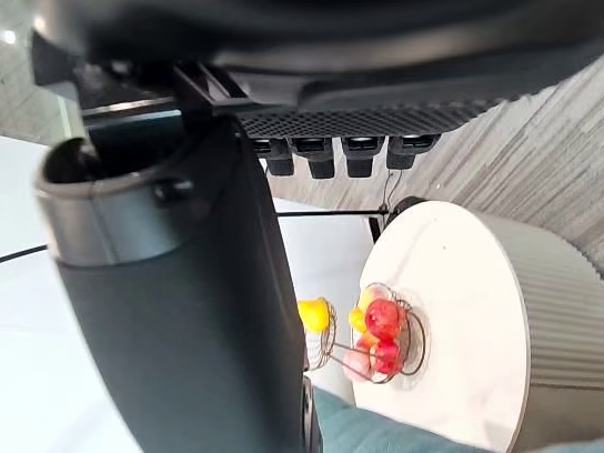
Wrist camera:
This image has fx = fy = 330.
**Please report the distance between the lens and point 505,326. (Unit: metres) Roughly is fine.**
Point 505,326 sits about 0.52 m away.

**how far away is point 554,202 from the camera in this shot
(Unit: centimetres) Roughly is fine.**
Point 554,202 sits about 71 cm away.

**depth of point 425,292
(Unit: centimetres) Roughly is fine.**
71 cm, roughly.

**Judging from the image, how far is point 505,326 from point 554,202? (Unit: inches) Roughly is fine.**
Best guess: 15 in.

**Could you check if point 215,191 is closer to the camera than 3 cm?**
No

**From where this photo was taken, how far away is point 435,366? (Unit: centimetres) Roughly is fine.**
That's 64 cm.

